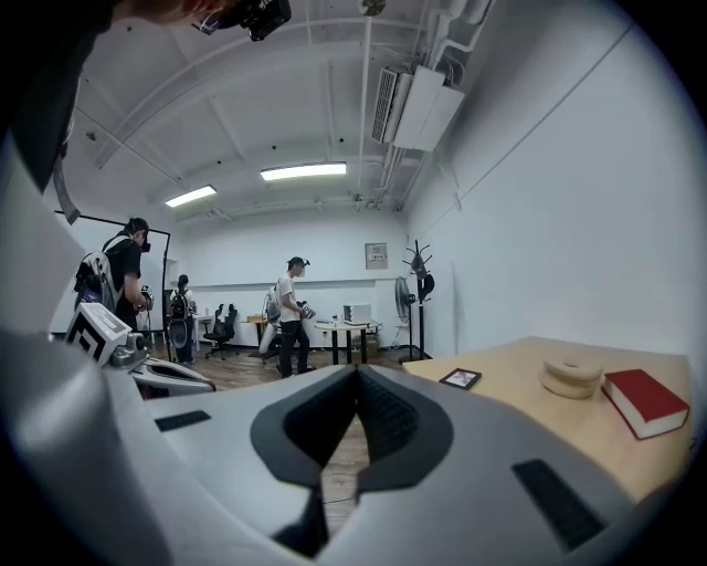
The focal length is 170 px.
Operator: I'm trying to figure out if the spot at pixel (251,363) or the spot at pixel (450,272) is closer to the camera. Which?
Robot: spot at pixel (450,272)
Operator: How much distance separates the camera from the spot at pixel (354,317), in cm? Just the number.
Robot: 202
Operator: Distance of the spot at pixel (464,179) from the lens, in cm? Just the number.
Robot: 143
Operator: How far is the spot at pixel (450,272) from the spot at pixel (260,370), in cm? Just the number.
Robot: 305
Operator: Compute the depth difference, the spot at pixel (400,178) minus the spot at pixel (260,370). Give it in cm. Just the number.
Robot: 48
Operator: Range to the spot at pixel (206,320), in cm? Just the number.
Robot: 290
